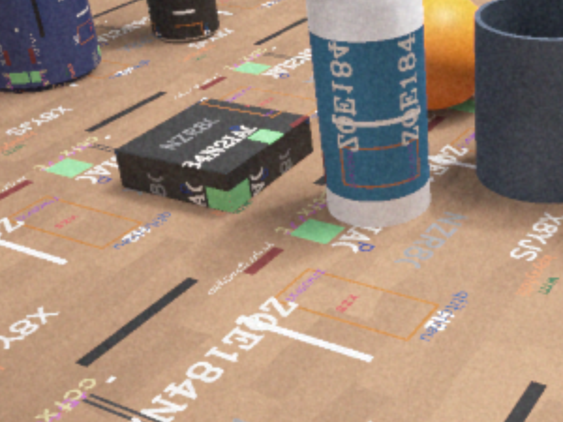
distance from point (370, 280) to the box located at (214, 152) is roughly 13.0 centimetres
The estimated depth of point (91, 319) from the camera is 43.2 centimetres.
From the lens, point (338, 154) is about 46.2 centimetres away.
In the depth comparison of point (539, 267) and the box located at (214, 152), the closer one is point (539, 267).
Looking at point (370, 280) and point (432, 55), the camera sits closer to point (370, 280).
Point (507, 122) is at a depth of 46.4 centimetres.
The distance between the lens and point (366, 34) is 42.4 centimetres.
